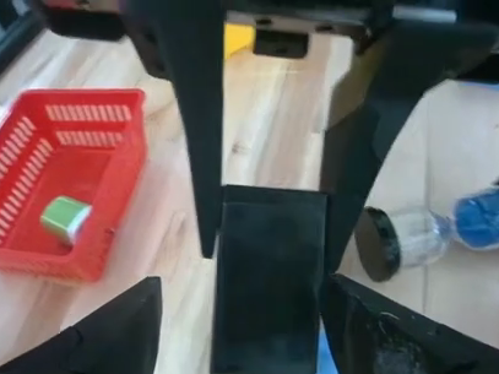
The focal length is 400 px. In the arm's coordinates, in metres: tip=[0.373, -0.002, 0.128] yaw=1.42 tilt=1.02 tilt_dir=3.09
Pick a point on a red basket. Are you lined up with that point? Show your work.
Red basket: pixel (41, 185)
Spot straight below the gripper: (251, 319)
Gap right in the picture ~ -0.178 m
Gap up in the picture ~ 0.183 m
Picture right, in the arm's axes = (cos(yaw), sin(yaw)) = (cos(1.42), sin(1.42)) = (0.150, 0.989)
Picture up, in the arm's axes = (-sin(yaw), cos(yaw)) = (-0.989, 0.150)
Move = gap right * picture right + gap up * picture up = -0.178 * (0.150, 0.989) + 0.183 * (-0.989, 0.150) = (-0.208, -0.149) m
Goal = tip + move = (0.373, -0.002) + (-0.208, -0.149) = (0.165, -0.151) m
Length of the move = sqrt((-0.208)**2 + (-0.149)**2) = 0.256 m
Lined up (within 0.02 m)? 0.256 >= 0.02, so no
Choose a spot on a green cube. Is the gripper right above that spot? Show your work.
Green cube: pixel (64, 218)
Spot straight below the gripper: (251, 319)
Gap right in the picture ~ -0.130 m
Gap up in the picture ~ 0.121 m
Picture right, in the arm's axes = (cos(yaw), sin(yaw)) = (cos(1.42), sin(1.42)) = (0.150, 0.989)
Picture up, in the arm's axes = (-sin(yaw), cos(yaw)) = (-0.989, 0.150)
Move = gap right * picture right + gap up * picture up = -0.130 * (0.150, 0.989) + 0.121 * (-0.989, 0.150) = (-0.139, -0.110) m
Goal = tip + move = (0.373, -0.002) + (-0.139, -0.110) = (0.234, -0.112) m
Length of the move = sqrt((-0.139)**2 + (-0.110)**2) = 0.177 m
Lined up (within 0.02 m)? 0.177 >= 0.02, so no
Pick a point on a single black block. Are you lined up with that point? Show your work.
Single black block: pixel (266, 275)
Spot straight below the gripper: (251, 319)
Gap right in the picture ~ 0.005 m
Gap up in the picture ~ 0.011 m
Picture right, in the arm's axes = (cos(yaw), sin(yaw)) = (cos(1.42), sin(1.42)) = (0.150, 0.989)
Picture up, in the arm's axes = (-sin(yaw), cos(yaw)) = (-0.989, 0.150)
Move = gap right * picture right + gap up * picture up = 0.005 * (0.150, 0.989) + 0.011 * (-0.989, 0.150) = (-0.010, 0.007) m
Goal = tip + move = (0.373, -0.002) + (-0.010, 0.007) = (0.363, 0.005) m
Length of the move = sqrt((-0.010)**2 + 0.007**2) = 0.012 m
Lined up (within 0.02 m)? 0.012 < 0.02, so yes
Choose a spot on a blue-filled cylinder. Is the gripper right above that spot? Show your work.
Blue-filled cylinder: pixel (465, 226)
Spot straight below the gripper: (251, 319)
Gap right in the picture ~ 0.126 m
Gap up in the picture ~ 0.092 m
Picture right, in the arm's axes = (cos(yaw), sin(yaw)) = (cos(1.42), sin(1.42)) = (0.150, 0.989)
Picture up, in the arm's axes = (-sin(yaw), cos(yaw)) = (-0.989, 0.150)
Move = gap right * picture right + gap up * picture up = 0.126 * (0.150, 0.989) + 0.092 * (-0.989, 0.150) = (-0.072, 0.138) m
Goal = tip + move = (0.373, -0.002) + (-0.072, 0.138) = (0.301, 0.136) m
Length of the move = sqrt((-0.072)**2 + 0.138**2) = 0.156 m
Lined up (within 0.02 m)? 0.156 >= 0.02, so no
